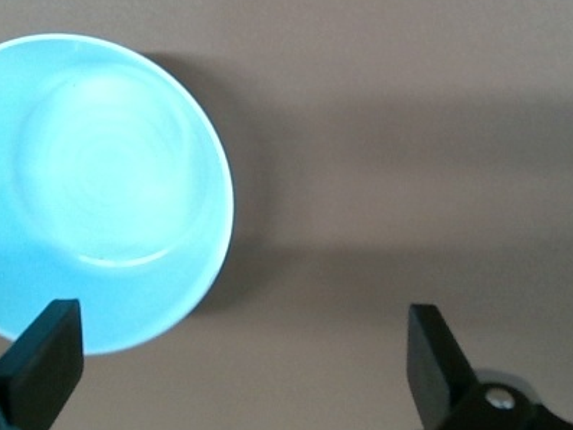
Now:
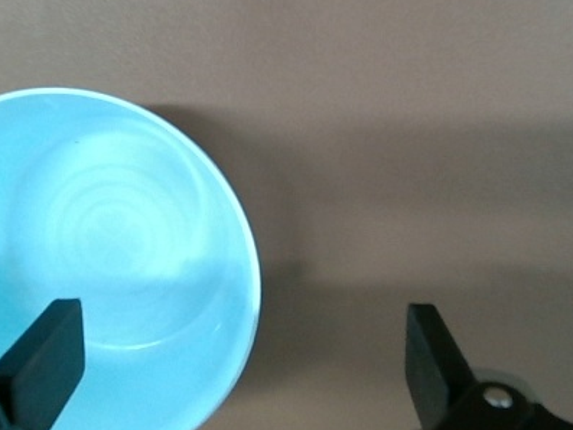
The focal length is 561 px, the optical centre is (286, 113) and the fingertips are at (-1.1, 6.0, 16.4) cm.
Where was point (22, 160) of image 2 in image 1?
[26, 101]
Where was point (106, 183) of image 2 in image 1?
[101, 122]
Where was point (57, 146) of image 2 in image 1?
[56, 88]
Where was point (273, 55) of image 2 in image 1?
[247, 10]
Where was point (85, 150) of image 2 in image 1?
[82, 91]
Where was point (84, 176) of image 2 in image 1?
[81, 116]
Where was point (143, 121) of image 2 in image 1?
[134, 66]
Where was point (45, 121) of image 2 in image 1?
[45, 65]
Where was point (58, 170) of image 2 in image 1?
[58, 110]
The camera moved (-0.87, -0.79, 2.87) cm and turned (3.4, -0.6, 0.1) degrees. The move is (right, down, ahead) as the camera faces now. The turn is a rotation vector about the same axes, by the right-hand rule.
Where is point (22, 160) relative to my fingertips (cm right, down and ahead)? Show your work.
In image 1: (26, 101)
Lens distortion: small
Without the rotation = (26, 101) rotated by (-3.4, 0.6, -0.1) degrees = (33, 135)
Disparity in y = 135 - 160 = -25 px
Pixels from centre = 135 - 113 = 22 px
Depth = (focal length · move down - pixels from centre · move ahead) / disparity = (561 · (-0.79) - 22 · 2.87) / (-25) = (-443.19 - 63.14) / (-25) = -506.33 / (-25) = 20.3 cm
Right of the camera = (x - centre x) · depth / focal length = (22 - 286) · 20.3 / 561 = -9.6 cm
Down from the camera = (y - centre y) · depth / focal length = (160 - 113) · 20.3 / 561 = 1.7 cm
From the fingertips = (right, down, depth) - fingertips = (-9.6, 1.7, 20.3) - (-1.1, 6.0, 16.4) = (-8.5, -4.3, 3.9) cm
If I closed now, would that point be between the fingertips? no
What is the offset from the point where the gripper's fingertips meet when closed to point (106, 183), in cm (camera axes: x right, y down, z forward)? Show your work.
In image 1: (101, 122)
Lens distortion: small
Without the rotation = (101, 122) rotated by (-3.4, 0.6, -0.1) degrees = (107, 156)
Disparity in y = 156 - 183 = -27 px
Pixels from centre = 156 - 113 = 43 px
Depth = (focal length · move down - pixels from centre · move ahead) / disparity = (561 · (-0.79) - 43 · 2.87) / (-27) = (-443.19 - 123.41) / (-27) = -566.6 / (-27) = 21.0 cm
Right of the camera = (x - centre x) · depth / focal length = (106 - 286) · 21.0 / 561 = -6.7 cm
Down from the camera = (y - centre y) · depth / focal length = (183 - 113) · 21.0 / 561 = 2.6 cm
From the fingertips = (right, down, depth) - fingertips = (-6.7, 2.6, 21.0) - (-1.1, 6.0, 16.4) = (-5.6, -3.4, 4.6) cm
If I closed now, would that point be between the fingertips? no
